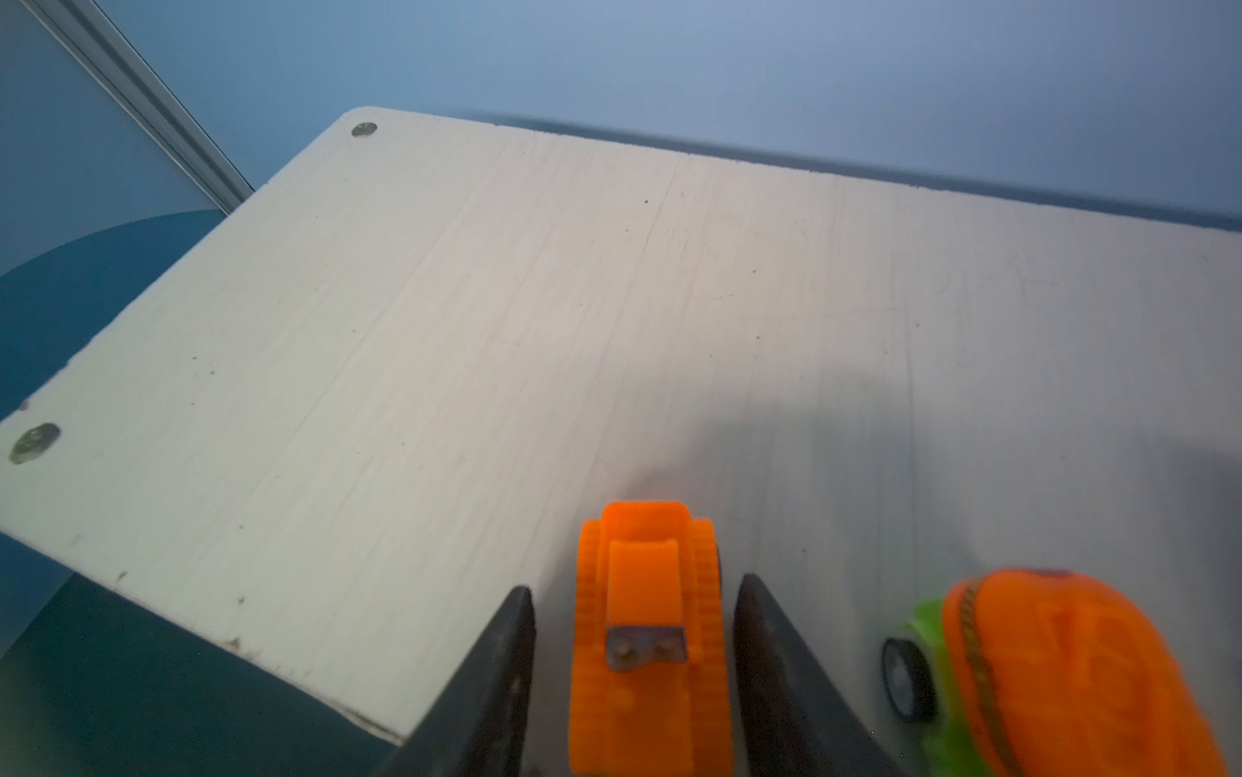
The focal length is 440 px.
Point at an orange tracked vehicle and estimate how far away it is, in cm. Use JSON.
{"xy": [645, 640], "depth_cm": 6.8}
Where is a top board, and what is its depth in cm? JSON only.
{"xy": [605, 303], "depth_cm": 14.3}
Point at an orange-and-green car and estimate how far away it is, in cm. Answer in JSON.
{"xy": [1076, 678], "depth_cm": 5.9}
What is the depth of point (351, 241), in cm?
16.5
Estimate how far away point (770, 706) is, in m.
0.08
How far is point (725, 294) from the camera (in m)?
0.14
